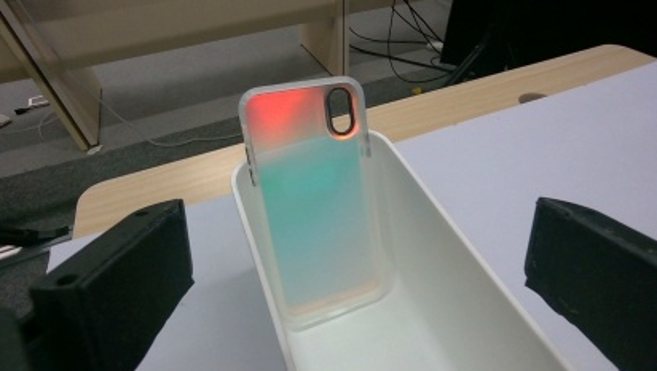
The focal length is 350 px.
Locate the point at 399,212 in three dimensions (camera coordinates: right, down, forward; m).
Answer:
(0.044, 0.017, 0.216)

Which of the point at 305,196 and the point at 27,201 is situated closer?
the point at 305,196

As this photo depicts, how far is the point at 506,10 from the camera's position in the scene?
1.23m

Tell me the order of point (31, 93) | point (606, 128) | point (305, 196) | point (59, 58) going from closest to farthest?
point (305, 196), point (606, 128), point (59, 58), point (31, 93)

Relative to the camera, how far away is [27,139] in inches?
60.65

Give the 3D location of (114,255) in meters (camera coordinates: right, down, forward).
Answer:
(-0.039, 0.013, 0.063)

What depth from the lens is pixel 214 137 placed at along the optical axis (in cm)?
150.9

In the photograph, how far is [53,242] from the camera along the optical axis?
1.11 m

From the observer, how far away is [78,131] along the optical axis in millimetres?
1425

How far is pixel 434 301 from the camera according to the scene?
0.673 feet

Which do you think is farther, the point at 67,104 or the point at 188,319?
the point at 67,104

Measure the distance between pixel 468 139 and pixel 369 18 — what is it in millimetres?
2201

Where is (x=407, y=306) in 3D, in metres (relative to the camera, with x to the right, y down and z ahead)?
(0.054, 0.083, 0.236)

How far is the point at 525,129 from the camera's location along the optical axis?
37.7cm

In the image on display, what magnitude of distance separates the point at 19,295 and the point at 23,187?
53.4 centimetres

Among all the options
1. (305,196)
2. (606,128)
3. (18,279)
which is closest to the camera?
(305,196)

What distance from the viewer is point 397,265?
245 millimetres

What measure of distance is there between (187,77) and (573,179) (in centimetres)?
197.9

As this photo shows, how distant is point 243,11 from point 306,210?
4.706ft

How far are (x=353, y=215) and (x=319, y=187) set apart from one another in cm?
3.2

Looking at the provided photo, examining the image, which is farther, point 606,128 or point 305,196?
point 606,128

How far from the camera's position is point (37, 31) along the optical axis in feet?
3.81

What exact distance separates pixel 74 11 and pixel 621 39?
176.2 cm
